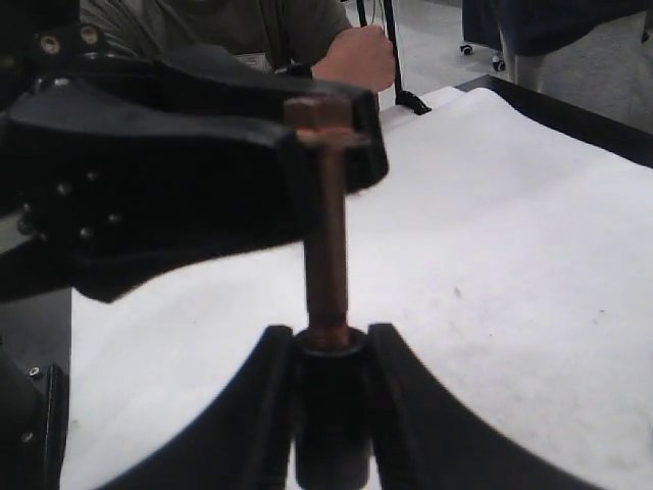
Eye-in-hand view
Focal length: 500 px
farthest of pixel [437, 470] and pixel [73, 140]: Pixel [73, 140]
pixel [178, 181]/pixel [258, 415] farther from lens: Pixel [178, 181]
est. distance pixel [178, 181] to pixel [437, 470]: 7.8 centimetres
